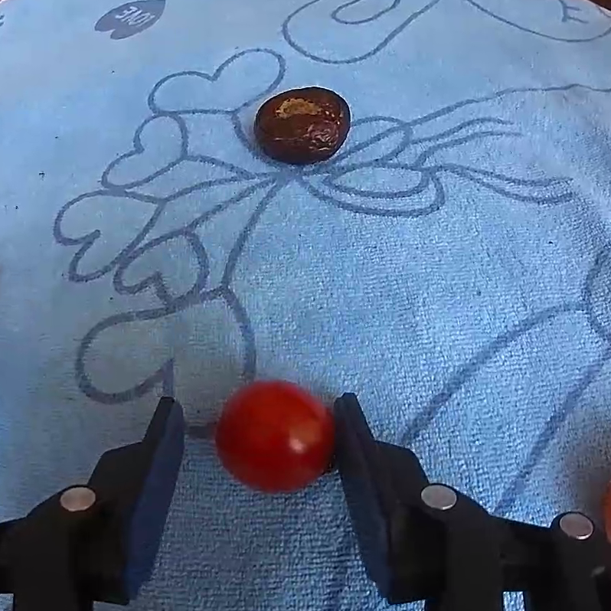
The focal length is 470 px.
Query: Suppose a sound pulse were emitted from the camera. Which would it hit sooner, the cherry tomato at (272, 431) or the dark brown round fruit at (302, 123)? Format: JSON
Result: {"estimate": "the cherry tomato"}
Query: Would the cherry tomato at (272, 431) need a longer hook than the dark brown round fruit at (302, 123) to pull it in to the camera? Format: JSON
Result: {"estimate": "no"}
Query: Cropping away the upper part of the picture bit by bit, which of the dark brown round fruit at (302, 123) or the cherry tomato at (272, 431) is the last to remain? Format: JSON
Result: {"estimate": "the cherry tomato"}
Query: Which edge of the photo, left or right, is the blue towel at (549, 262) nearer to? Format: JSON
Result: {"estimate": "right"}
